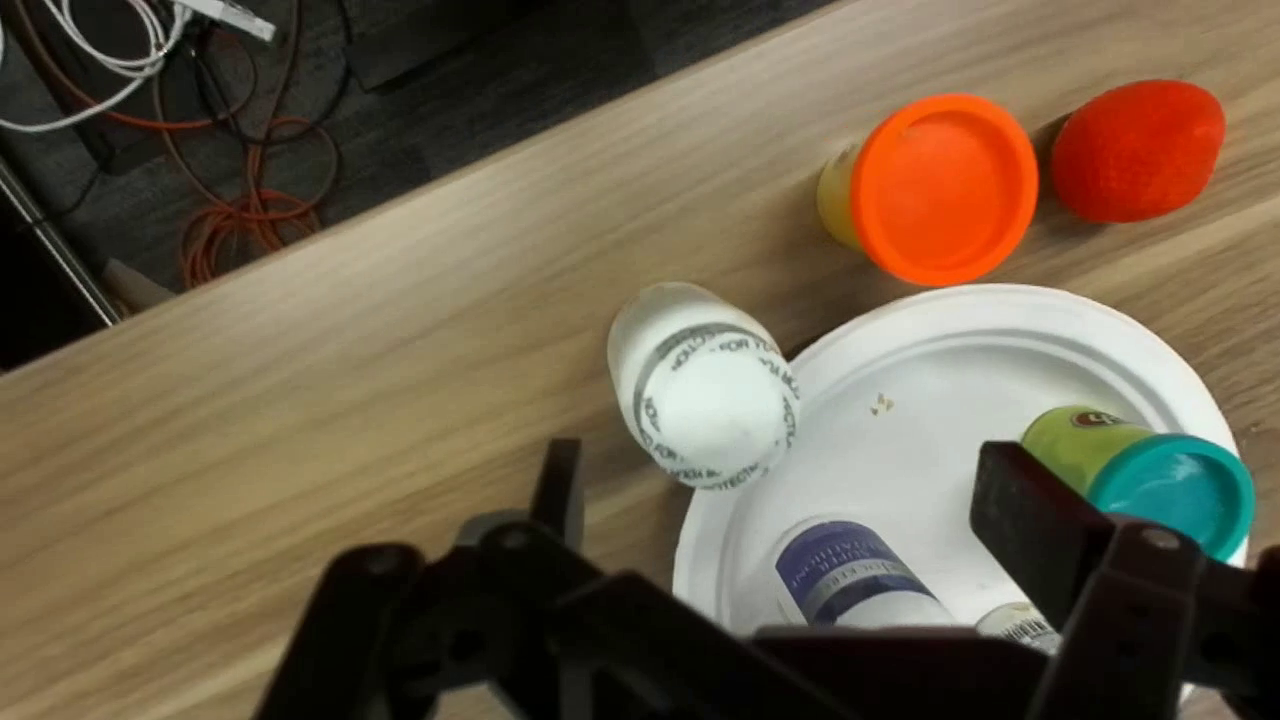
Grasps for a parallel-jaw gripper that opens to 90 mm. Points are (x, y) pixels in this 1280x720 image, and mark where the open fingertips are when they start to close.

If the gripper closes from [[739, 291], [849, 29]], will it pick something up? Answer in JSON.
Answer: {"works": false, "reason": "slips"}

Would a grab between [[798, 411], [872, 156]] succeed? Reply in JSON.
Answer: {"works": false, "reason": "finger_hits_object"}

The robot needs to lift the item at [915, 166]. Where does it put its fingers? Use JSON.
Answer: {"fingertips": [[896, 309], [904, 72]]}

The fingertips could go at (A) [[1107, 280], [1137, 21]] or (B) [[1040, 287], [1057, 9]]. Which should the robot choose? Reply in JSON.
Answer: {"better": "A", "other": "slips"}

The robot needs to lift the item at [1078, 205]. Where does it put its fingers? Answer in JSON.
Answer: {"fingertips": [[1102, 255], [1111, 51]]}

